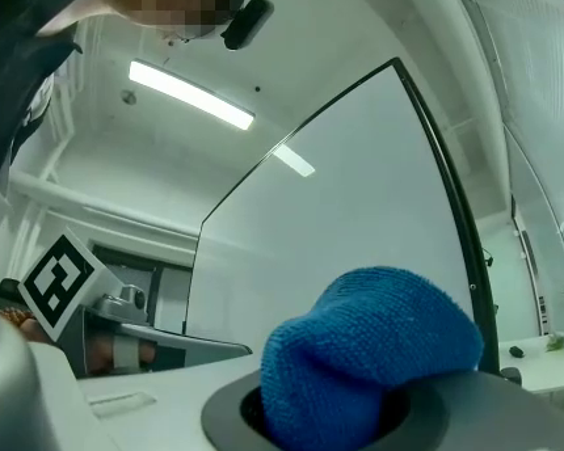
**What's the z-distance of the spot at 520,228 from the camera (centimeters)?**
117.8 centimeters

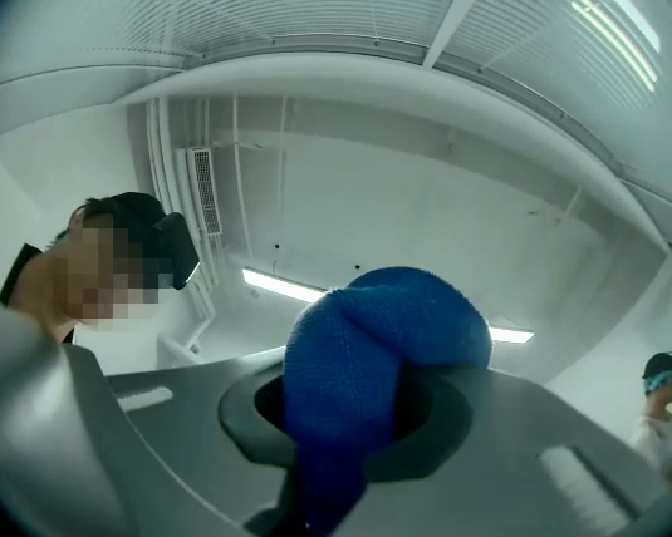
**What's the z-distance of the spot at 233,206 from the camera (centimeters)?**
193.6 centimeters

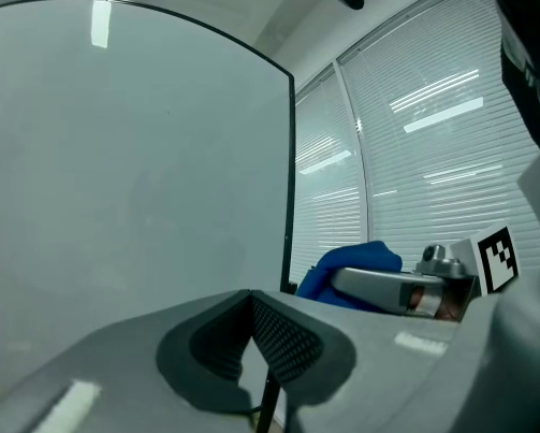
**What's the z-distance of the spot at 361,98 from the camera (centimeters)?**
64.3 centimeters

